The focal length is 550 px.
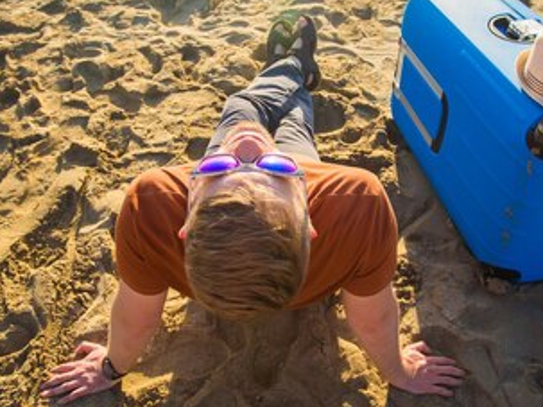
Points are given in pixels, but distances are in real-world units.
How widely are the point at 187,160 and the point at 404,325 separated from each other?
5.41 ft

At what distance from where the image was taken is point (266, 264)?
4.86 feet

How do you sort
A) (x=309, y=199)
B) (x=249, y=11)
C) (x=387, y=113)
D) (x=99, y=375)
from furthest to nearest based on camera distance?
1. (x=249, y=11)
2. (x=387, y=113)
3. (x=99, y=375)
4. (x=309, y=199)

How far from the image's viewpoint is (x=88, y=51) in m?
4.37

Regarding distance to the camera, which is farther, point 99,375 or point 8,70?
point 8,70

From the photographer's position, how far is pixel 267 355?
251 centimetres

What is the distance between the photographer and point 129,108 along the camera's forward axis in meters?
3.86

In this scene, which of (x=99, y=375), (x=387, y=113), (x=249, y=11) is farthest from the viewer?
(x=249, y=11)

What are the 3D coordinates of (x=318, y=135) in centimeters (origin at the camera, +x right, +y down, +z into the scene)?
(31, -45, 359)

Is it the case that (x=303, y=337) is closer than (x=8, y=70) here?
Yes

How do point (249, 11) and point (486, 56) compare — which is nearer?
point (486, 56)

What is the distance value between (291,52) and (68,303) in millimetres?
2102

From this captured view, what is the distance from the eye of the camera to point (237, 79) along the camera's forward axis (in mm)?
4029

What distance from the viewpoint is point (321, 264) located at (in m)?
1.95

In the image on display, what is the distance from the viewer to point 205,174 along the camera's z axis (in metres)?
1.67

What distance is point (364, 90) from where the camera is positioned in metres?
3.96

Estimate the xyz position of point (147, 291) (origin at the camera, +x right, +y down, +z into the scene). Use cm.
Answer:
(-45, 31, 201)

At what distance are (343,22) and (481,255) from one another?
2.77m

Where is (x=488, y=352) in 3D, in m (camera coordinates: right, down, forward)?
(0.96, 0.65, 2.49)

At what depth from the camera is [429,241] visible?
9.80ft

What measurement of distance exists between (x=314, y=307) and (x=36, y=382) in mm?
1274

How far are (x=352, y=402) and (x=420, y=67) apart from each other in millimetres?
1801

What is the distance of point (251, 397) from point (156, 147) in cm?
177
